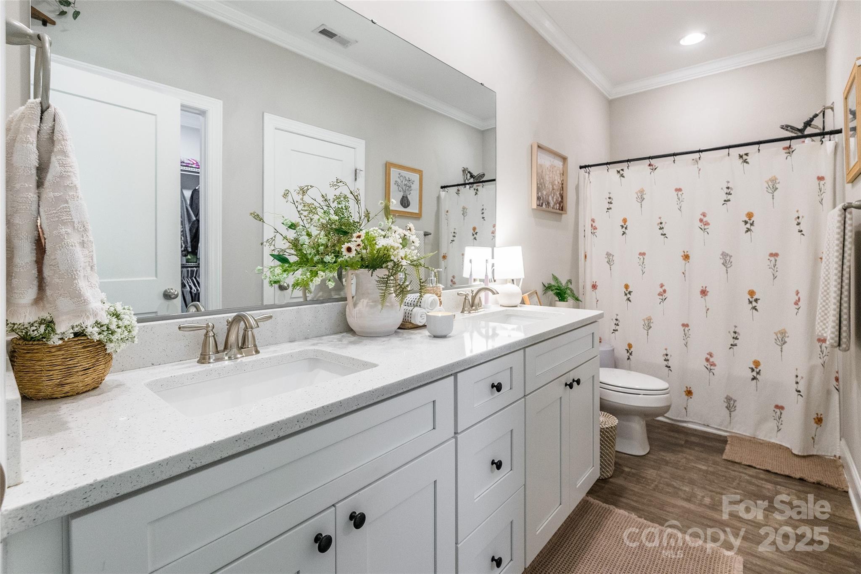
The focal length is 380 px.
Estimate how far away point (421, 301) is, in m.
1.532
